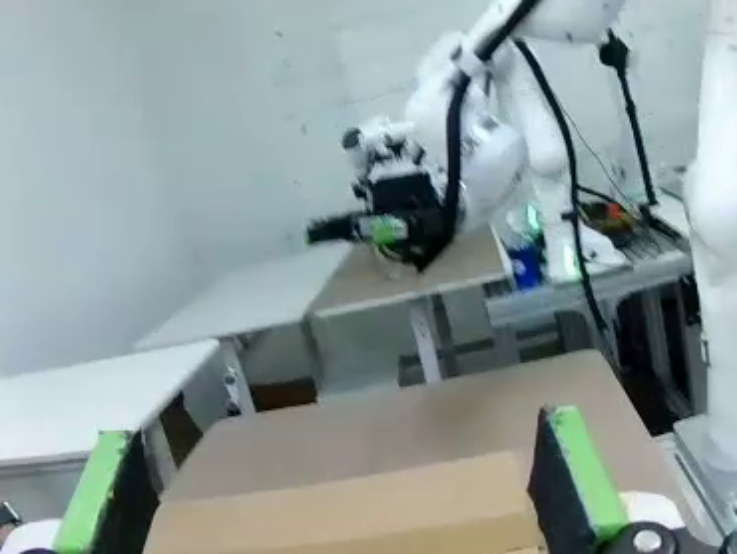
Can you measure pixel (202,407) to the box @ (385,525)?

2.68 m

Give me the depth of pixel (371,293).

1.87 m

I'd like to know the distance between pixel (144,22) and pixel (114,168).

0.80 m

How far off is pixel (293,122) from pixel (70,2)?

1.05 m

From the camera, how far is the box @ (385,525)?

0.51 m

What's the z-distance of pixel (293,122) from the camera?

2.95 m

